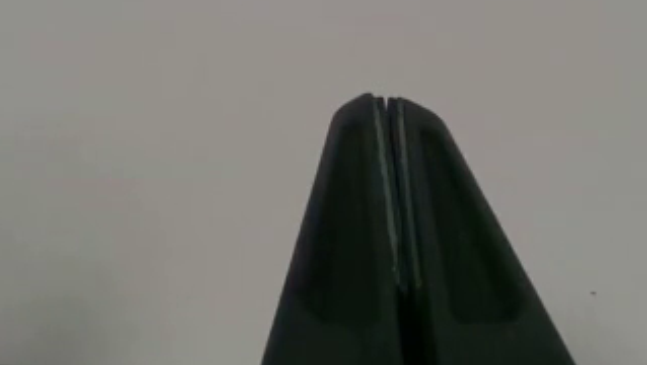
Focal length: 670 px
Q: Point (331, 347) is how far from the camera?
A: 73 mm
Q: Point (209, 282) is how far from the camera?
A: 296 mm
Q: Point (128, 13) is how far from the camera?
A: 393 mm
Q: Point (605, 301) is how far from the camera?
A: 282 mm
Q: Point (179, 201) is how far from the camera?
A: 319 mm
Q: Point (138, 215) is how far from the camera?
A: 316 mm
